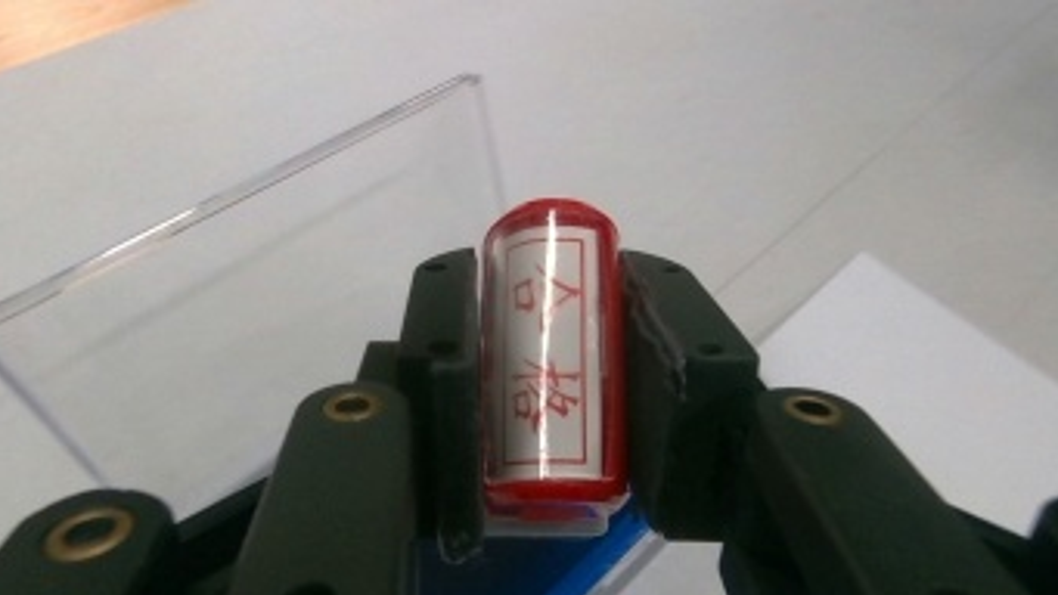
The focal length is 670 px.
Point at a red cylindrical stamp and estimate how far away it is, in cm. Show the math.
Location: (550, 295)
Edge pixels: (548, 199), (556, 531)
Apparent span = √((556 - 548)² + (531 - 199)²) = 332 px
True span ≈ 5.2 cm
Depth = focal length × true span / apparent span = 670 × 5.2 / 332 = 10.5 cm
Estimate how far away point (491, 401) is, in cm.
10.0
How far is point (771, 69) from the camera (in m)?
0.354
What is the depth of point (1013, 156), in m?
0.335
